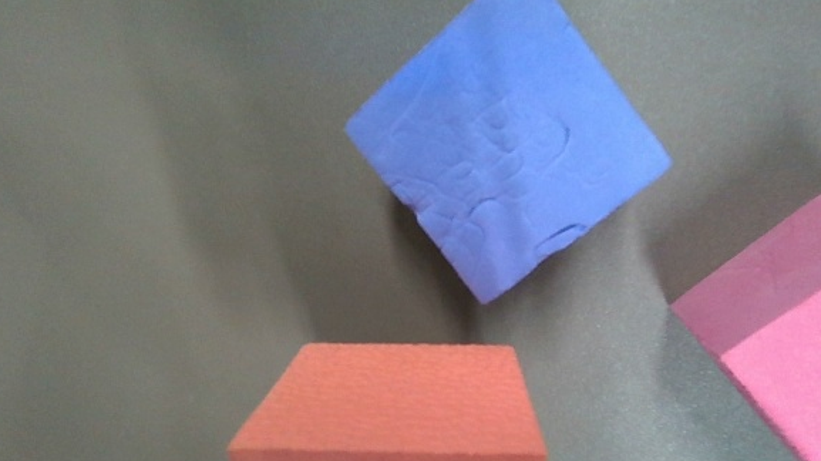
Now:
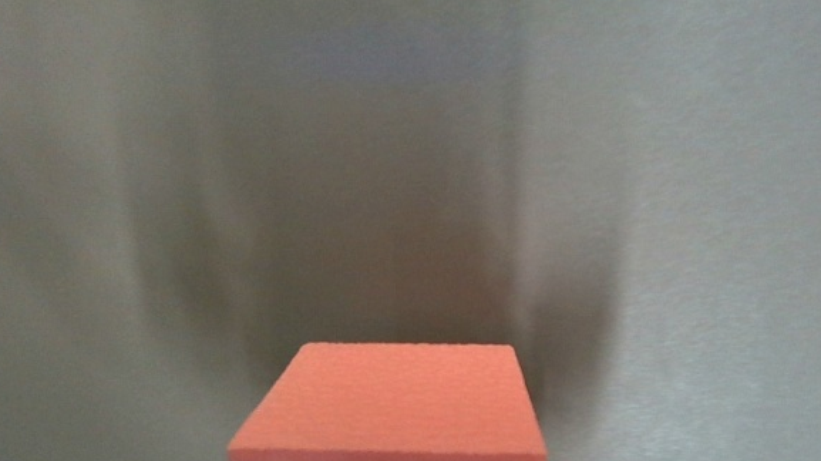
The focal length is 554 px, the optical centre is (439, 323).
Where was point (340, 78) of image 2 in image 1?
[144, 458]
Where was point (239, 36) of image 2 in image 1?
[84, 440]
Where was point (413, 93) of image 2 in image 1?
out of view
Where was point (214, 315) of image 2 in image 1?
out of view
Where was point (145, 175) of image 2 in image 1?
out of view
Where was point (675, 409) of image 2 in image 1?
out of view
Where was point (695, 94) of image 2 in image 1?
hidden
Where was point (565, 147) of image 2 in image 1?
out of view
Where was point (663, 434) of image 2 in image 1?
out of view
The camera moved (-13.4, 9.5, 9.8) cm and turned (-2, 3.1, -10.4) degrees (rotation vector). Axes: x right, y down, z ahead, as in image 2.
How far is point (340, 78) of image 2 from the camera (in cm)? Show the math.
Match in image 1: (144, 458)
Lens distortion: small
Without the rotation = (144, 458) rotated by (2, -3.1, 10.4) degrees = (88, 382)
Disparity in y = 382 − 78 = 304 px
Pixels from centre = 382 − 323 = 59 px
Depth = (focal length × move down − pixels from centre × move ahead) ÷ disparity = (554 × 9.5 − 59 × 9.8) ÷ 304 = (5263 − 578.2) ÷ 304 = 4684.8 ÷ 304 = 15.4 cm
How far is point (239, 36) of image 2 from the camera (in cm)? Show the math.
Match in image 1: (84, 440)
Lens distortion: small
Without the rotation = (84, 440) rotated by (2, -3.1, 10.4) degrees = (28, 353)
Disparity in y = 353 − 36 = 317 px
Pixels from centre = 353 − 323 = 30 px
Depth = (focal length × move down − pixels from centre × move ahead) ÷ disparity = (554 × 9.5 − 30 × 9.8) ÷ 317 = (5263 − 294) ÷ 317 = 4969 ÷ 317 = 15.7 cm
